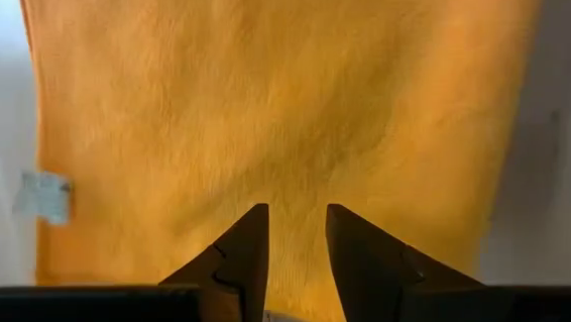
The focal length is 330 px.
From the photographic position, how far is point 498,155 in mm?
115

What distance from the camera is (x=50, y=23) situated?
14.6 cm

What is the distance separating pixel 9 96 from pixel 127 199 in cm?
8.7

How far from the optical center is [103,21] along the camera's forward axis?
0.461 feet

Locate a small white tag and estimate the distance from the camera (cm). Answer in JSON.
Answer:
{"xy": [44, 195], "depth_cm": 16.8}

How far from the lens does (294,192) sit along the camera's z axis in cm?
13.6

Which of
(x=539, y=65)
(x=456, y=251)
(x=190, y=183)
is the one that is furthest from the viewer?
(x=190, y=183)

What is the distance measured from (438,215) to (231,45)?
0.102m

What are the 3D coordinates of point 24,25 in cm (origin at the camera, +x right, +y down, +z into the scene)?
(-12.5, -6.5, 15.0)

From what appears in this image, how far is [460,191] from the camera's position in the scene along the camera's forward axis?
12.0 centimetres

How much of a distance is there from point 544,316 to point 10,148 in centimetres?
22.8

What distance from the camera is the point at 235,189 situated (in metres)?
0.143

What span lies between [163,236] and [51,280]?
8.5 cm

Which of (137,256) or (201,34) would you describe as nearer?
(201,34)

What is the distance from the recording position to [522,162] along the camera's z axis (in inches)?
4.46

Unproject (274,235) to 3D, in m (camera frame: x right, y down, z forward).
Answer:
(-0.005, 0.033, 0.142)

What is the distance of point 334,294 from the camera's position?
14.2 centimetres
